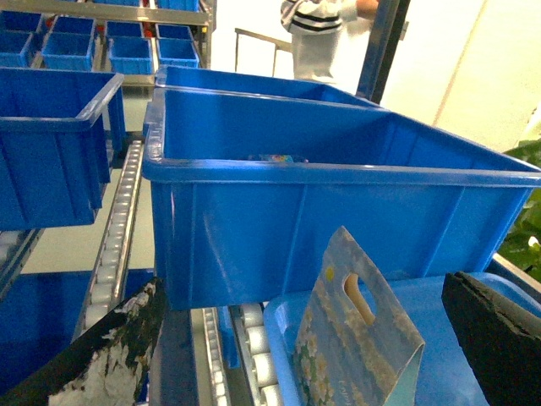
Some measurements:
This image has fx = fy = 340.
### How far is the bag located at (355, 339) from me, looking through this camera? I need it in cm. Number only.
24

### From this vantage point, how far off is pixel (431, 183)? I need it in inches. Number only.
14

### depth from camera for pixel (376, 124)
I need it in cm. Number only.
71

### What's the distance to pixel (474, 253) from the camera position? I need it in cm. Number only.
45

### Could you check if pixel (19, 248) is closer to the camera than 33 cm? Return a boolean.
False

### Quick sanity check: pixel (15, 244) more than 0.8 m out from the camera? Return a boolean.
False

